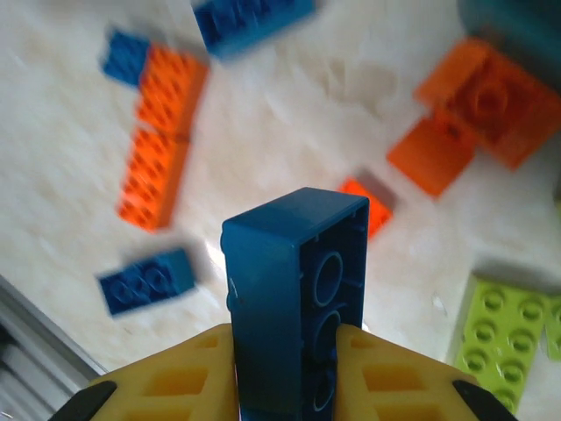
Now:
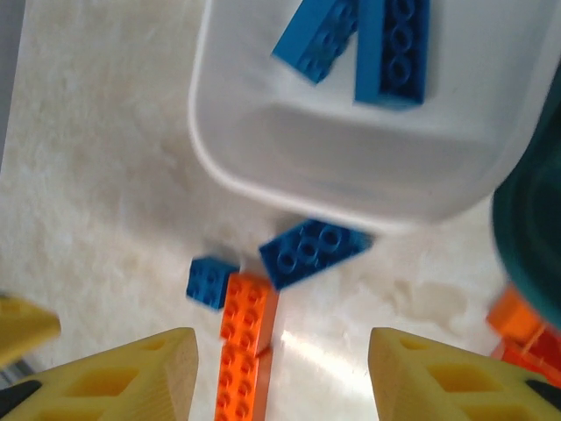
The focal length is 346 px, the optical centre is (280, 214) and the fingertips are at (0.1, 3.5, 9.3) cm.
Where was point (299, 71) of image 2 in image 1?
out of view
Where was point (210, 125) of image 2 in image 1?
out of view
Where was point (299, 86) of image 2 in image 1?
out of view
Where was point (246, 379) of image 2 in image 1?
[158, 160]
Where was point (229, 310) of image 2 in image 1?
[148, 83]
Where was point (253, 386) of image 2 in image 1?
[164, 169]
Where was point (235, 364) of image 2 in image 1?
[148, 143]
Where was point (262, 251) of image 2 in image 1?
[196, 13]
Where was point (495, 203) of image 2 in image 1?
out of view
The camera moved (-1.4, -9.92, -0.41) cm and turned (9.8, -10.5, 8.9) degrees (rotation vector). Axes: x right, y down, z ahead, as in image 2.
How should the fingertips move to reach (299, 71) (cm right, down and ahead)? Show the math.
Same point in image 1: out of view, so can't triangulate
Depth by eye ~ 20.0 cm
Right of the camera = (x - centre x) * depth / focal length = (299 - 280) * 20.0 / 346 = 1.1 cm
Down from the camera = (y - centre y) * depth / focal length = (71 - 214) * 20.0 / 346 = -8.3 cm
From the fingertips = (right, down, depth) - fingertips = (1.1, -8.3, 20.0) - (0.1, 3.5, 9.3) = (1.0, -11.8, 10.7) cm
Between the fingers? no
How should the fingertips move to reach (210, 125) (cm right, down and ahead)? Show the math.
Same point in image 1: out of view, so can't triangulate
Depth by eye ~ 19.6 cm
Right of the camera = (x - centre x) * depth / focal length = (210 - 280) * 19.6 / 346 = -4.0 cm
Down from the camera = (y - centre y) * depth / focal length = (125 - 214) * 19.6 / 346 = -5.0 cm
From the fingertips = (right, down, depth) - fingertips = (-4.0, -5.0, 19.6) - (0.1, 3.5, 9.3) = (-4.1, -8.5, 10.3) cm
Between the fingers? no
